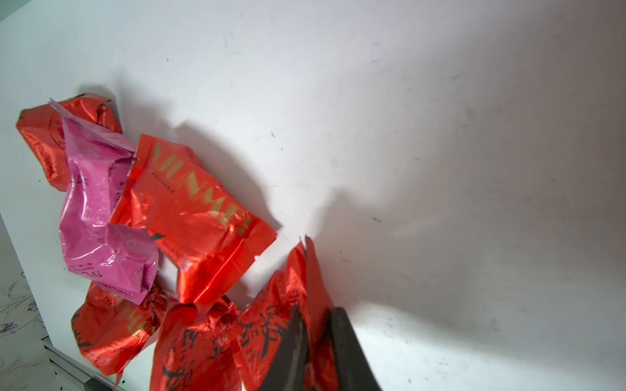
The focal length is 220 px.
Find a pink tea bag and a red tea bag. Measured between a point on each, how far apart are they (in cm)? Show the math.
Pink tea bag: at (109, 253), depth ≈ 13.5 cm
Red tea bag: at (114, 325), depth ≈ 15.6 cm
Gap in the image plane ≈ 5.5 cm
Depth gap = 15.6 − 13.5 = 2.1 cm
Straight-line distance = √(gap in the image plane² + depth gap²) = √(5.5² + 2.1²) = 5.9 cm
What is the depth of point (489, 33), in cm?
6.6
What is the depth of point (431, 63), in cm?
7.3
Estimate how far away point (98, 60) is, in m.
0.143
